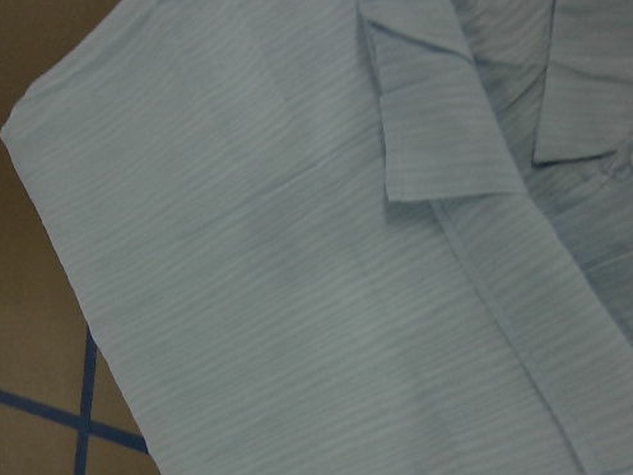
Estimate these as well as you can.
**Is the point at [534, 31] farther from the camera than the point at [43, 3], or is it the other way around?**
point at [43, 3]

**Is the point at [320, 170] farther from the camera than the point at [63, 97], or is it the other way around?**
point at [63, 97]

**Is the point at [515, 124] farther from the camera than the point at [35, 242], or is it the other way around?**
point at [35, 242]

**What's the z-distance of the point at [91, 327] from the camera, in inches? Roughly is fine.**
15

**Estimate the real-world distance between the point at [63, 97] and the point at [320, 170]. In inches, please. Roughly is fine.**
8

